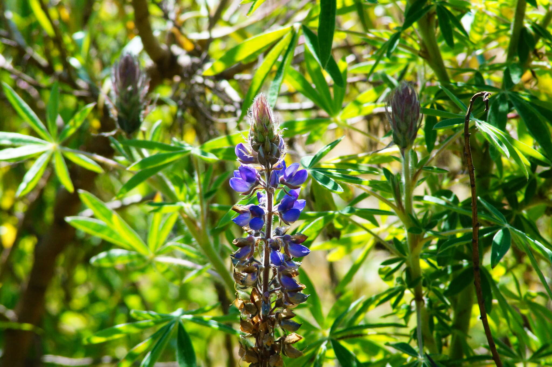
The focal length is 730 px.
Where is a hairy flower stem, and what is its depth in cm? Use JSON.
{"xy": [416, 262], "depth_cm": 49.2}
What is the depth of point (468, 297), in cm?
54.5
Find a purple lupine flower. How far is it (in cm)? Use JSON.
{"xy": [291, 207], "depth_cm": 40.9}
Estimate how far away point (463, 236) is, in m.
0.475
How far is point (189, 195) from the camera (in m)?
0.578
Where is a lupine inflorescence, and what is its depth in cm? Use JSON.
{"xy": [267, 242], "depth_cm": 39.6}
